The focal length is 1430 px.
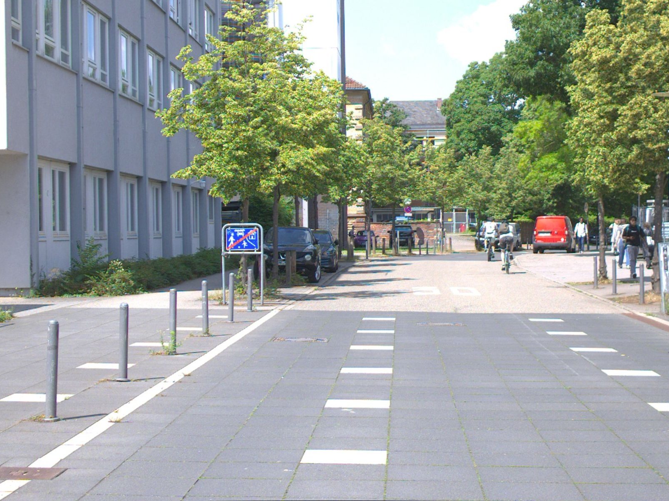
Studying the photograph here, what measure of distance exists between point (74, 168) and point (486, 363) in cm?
2018

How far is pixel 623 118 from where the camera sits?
29660mm

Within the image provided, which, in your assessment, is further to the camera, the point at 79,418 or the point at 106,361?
the point at 106,361

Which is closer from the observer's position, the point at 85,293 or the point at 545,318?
the point at 545,318

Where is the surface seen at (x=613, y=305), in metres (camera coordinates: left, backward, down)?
(-5.58, -28.76, 1.11)

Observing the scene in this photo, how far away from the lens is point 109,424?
11.2 meters

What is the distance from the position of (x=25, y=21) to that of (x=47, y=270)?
5.38m

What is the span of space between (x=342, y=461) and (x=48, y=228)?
899 inches

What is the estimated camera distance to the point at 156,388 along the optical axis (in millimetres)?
13773

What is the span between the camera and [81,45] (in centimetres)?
3578

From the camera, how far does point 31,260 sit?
31.3 meters

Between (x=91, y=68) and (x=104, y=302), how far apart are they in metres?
8.78

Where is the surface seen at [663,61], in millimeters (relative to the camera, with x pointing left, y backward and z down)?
(-6441, -28074, -3689)

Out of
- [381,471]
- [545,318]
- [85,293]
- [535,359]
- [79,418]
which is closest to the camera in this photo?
[381,471]

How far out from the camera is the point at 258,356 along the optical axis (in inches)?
676

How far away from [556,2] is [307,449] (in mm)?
50136

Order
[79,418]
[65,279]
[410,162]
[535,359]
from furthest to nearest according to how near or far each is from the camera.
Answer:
[410,162] > [65,279] > [535,359] > [79,418]

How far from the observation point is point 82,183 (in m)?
35.9

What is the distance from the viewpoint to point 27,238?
31.3 m

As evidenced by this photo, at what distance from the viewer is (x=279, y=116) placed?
29.5m

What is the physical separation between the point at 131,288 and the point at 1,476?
22849mm

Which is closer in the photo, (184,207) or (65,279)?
(65,279)

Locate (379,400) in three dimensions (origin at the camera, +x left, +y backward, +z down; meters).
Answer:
(-0.41, -13.03, 1.35)
